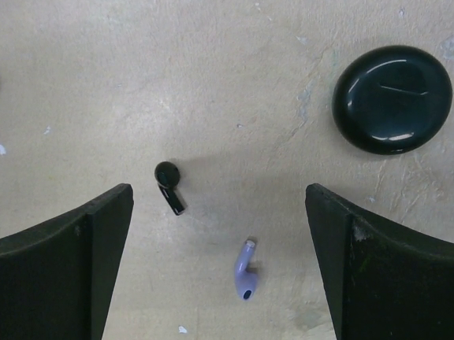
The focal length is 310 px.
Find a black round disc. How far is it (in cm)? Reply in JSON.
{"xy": [393, 94], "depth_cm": 13.2}
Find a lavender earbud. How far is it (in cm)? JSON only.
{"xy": [246, 280], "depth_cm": 18.3}
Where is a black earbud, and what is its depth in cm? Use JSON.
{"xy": [167, 175], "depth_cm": 16.5}
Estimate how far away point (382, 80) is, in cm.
13.2
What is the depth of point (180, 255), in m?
0.190
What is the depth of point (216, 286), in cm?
19.1
